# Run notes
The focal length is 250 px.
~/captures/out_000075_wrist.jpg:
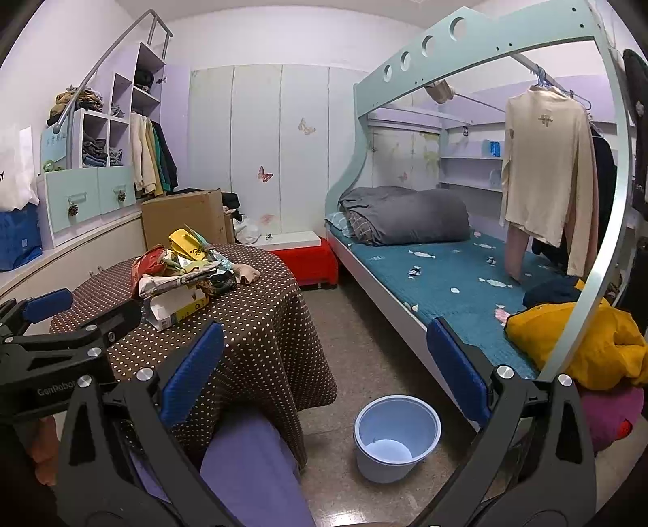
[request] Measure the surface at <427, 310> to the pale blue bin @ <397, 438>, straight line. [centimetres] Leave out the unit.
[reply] 49
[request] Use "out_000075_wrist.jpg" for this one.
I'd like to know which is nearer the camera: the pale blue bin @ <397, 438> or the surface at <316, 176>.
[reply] pale blue bin @ <397, 438>
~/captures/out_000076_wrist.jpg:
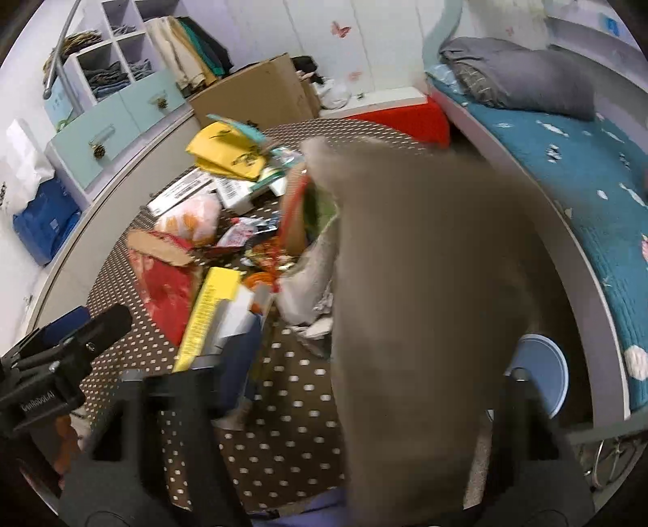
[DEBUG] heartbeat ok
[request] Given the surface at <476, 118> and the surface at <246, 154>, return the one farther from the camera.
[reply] surface at <476, 118>
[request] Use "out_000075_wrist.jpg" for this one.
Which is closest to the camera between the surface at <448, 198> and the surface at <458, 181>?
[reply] surface at <448, 198>
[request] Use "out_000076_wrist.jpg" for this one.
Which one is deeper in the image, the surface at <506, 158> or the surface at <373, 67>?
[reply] surface at <373, 67>
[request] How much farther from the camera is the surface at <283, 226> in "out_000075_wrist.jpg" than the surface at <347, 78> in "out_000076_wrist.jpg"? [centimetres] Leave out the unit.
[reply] 68
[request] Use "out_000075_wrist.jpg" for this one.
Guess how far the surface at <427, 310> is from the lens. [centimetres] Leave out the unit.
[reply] 83
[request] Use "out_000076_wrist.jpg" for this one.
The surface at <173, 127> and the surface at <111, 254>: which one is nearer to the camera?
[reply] surface at <111, 254>
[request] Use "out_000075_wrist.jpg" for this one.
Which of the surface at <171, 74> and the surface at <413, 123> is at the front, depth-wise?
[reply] surface at <171, 74>
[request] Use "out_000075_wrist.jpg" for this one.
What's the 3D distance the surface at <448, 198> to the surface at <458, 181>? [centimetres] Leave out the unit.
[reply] 54
